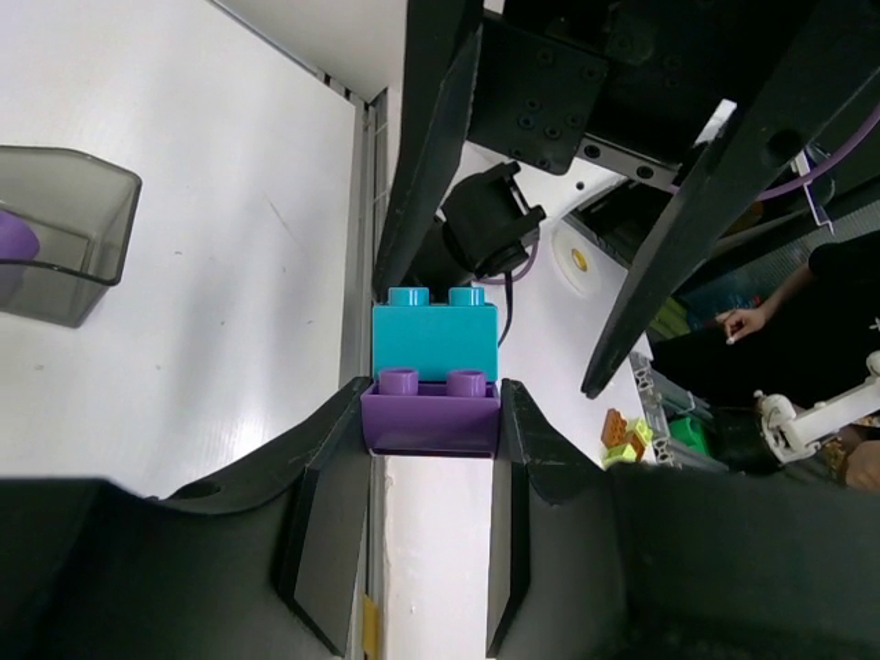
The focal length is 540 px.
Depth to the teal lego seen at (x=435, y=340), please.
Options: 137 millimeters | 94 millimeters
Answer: 137 millimeters
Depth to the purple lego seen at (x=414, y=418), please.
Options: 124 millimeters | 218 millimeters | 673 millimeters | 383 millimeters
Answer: 124 millimeters
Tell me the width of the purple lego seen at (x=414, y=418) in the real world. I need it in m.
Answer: 0.018 meters
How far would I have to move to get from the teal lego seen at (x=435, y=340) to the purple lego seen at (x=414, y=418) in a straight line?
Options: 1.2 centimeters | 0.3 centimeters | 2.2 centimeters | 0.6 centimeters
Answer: 2.2 centimeters
